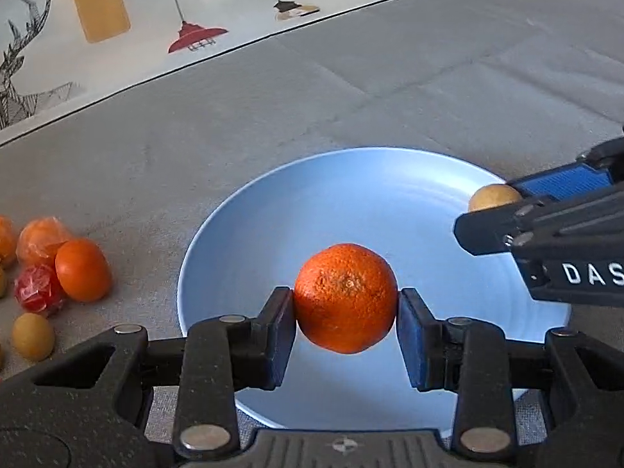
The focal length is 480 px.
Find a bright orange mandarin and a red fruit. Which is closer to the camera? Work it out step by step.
Bright orange mandarin: pixel (345, 290), depth ≈ 14.2 cm
Red fruit: pixel (39, 293), depth ≈ 22.9 cm
Compare the depths: 14.2 < 22.9
Answer: bright orange mandarin
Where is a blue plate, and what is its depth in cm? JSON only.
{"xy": [392, 200], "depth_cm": 30.0}
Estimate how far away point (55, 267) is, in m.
0.237
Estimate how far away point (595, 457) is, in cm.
5.2
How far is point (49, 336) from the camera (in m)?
0.217
